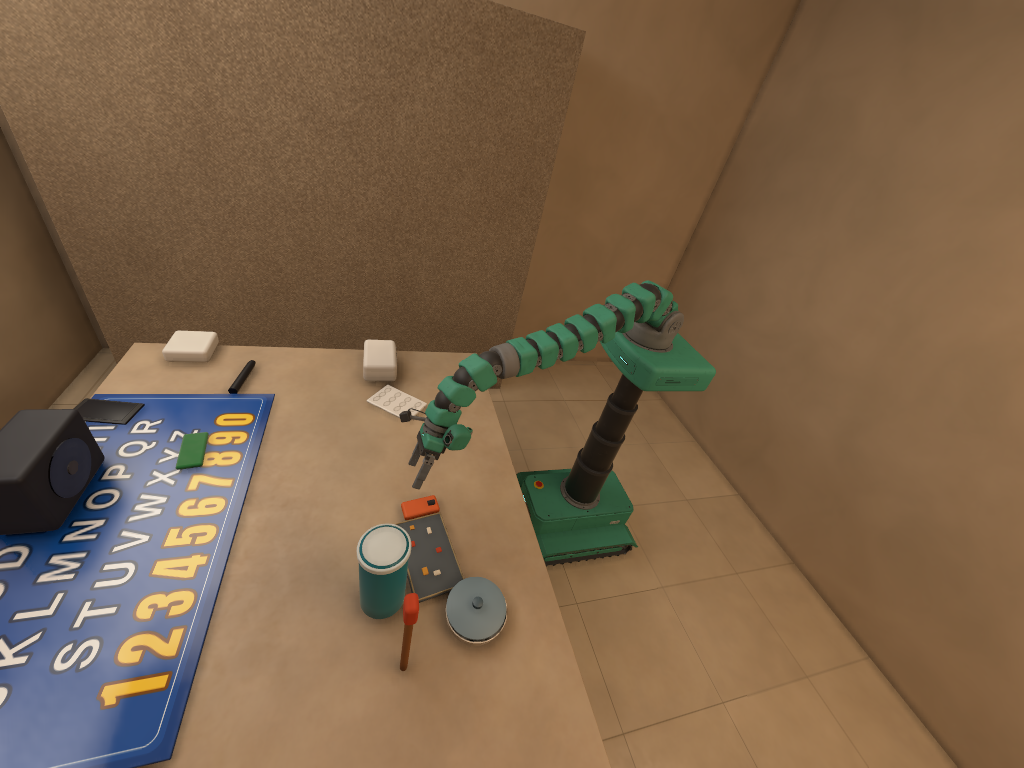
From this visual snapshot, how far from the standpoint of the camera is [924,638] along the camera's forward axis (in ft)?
5.480

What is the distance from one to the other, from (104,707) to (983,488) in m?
2.590

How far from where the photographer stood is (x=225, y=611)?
0.866 metres

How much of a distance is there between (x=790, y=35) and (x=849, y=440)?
7.191ft

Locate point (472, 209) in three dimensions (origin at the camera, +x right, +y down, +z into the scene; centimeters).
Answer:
(-20.0, -88.3, 206.4)

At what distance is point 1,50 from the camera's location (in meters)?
1.365

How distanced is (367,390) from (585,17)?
6.816 feet

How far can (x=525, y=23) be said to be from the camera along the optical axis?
1660mm

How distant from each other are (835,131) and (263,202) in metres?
2.741

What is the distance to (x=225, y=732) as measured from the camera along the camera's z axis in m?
0.722

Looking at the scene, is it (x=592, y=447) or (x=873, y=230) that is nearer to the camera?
(x=592, y=447)

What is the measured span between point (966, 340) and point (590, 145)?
194.1 cm

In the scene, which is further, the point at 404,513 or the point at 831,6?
the point at 831,6

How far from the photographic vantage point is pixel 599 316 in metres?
1.182

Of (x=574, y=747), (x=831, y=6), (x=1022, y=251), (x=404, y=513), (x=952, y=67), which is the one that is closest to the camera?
(x=574, y=747)

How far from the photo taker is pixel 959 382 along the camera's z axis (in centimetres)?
157.5

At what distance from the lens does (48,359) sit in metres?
1.995

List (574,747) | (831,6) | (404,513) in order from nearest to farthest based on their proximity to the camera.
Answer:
(574,747), (404,513), (831,6)

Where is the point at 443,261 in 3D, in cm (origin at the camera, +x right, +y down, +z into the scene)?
(-36.9, -65.9, 219.5)

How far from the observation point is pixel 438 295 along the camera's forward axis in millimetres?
2311

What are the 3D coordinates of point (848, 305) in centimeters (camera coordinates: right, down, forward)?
(160.5, -37.5, 194.6)

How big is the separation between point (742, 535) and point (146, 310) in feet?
10.815

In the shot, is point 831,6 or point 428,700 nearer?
point 428,700
